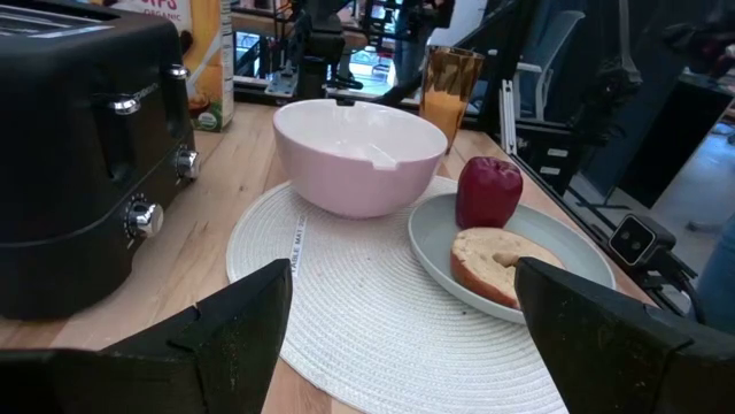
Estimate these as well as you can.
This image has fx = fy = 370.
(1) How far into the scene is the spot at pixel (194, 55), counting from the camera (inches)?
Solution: The depth is 19.9in.
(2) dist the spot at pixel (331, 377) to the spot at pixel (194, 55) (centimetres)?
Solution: 46.7cm or so.
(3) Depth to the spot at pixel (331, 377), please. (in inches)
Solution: 9.5in.
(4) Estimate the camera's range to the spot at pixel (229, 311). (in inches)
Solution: 2.8in.
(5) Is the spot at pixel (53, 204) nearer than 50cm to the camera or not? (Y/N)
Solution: Y
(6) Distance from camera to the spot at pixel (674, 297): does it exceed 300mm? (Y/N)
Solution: Y
